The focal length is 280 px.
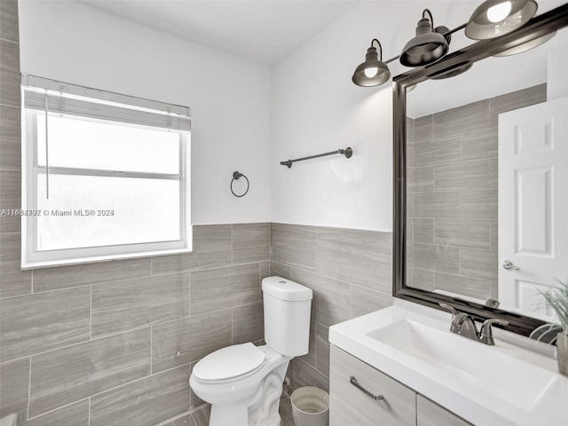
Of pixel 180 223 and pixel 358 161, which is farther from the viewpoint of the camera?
pixel 180 223

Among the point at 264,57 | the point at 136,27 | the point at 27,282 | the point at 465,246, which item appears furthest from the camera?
the point at 264,57

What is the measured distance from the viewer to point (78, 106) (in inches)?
61.9

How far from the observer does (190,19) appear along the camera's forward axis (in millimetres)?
1725

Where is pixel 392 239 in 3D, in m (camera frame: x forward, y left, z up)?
(1.39, -0.54, -0.13)

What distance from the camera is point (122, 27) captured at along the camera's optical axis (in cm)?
170

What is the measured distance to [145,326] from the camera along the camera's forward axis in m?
1.75

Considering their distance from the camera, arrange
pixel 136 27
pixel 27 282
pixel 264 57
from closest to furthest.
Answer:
pixel 27 282
pixel 136 27
pixel 264 57

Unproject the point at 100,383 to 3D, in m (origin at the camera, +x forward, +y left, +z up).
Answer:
(1.62, 1.06, -0.99)

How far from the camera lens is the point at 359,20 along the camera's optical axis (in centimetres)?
157

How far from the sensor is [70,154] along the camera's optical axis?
63.7 inches

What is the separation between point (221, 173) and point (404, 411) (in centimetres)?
172

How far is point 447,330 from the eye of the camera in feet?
3.66

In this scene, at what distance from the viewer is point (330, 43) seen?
69.5 inches

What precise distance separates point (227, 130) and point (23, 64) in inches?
44.8

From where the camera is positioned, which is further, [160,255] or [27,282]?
[160,255]

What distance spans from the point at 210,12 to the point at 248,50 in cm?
43

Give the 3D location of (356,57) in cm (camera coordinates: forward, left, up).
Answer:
(161, -42, 90)

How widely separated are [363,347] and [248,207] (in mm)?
1419

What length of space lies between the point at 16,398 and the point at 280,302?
4.71 ft

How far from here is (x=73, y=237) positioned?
5.31 feet

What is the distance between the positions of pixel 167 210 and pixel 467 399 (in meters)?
1.84
